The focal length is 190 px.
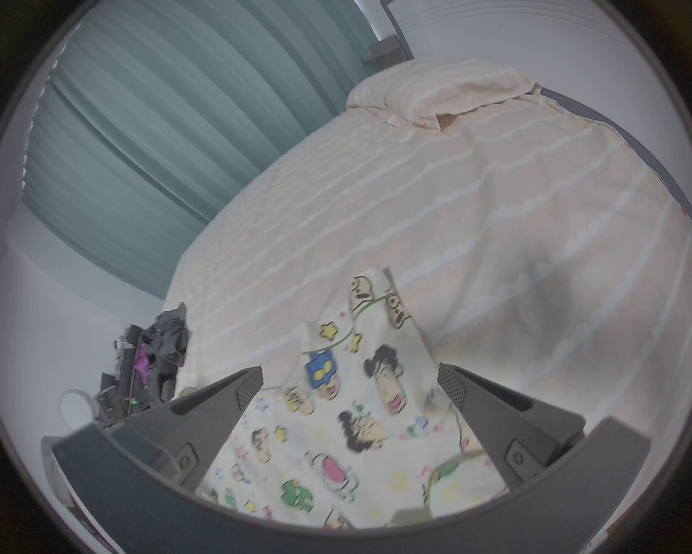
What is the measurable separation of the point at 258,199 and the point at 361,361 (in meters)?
0.696

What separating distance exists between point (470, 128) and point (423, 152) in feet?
0.389

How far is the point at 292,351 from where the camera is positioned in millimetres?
246

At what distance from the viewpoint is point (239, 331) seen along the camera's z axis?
0.332 metres

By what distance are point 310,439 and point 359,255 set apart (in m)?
0.245

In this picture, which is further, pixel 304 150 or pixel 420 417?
pixel 304 150

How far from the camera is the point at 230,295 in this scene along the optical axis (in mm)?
412

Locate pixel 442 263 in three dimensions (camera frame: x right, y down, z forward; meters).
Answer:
(0.107, -0.015, 0.193)

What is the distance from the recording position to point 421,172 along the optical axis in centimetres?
27.4

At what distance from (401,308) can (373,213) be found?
16.3 cm

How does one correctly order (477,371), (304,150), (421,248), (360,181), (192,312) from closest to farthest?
(477,371), (421,248), (360,181), (192,312), (304,150)

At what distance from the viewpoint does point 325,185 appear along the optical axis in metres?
0.416

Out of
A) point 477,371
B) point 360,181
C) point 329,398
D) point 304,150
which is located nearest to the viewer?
point 477,371

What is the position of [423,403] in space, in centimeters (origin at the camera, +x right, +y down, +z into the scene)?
(7.1, 11.5, 14.3)

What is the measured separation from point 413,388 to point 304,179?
559 mm

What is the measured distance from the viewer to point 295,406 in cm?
20.4

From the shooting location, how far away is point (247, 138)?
94.5 centimetres

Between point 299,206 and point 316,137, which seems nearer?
point 299,206

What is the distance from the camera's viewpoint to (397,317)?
19.6 centimetres

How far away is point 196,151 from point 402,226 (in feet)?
4.817

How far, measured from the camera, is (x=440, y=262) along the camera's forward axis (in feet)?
0.640

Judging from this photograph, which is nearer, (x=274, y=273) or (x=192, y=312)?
(x=274, y=273)

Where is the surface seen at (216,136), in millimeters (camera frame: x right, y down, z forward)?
(-826, -899, 868)
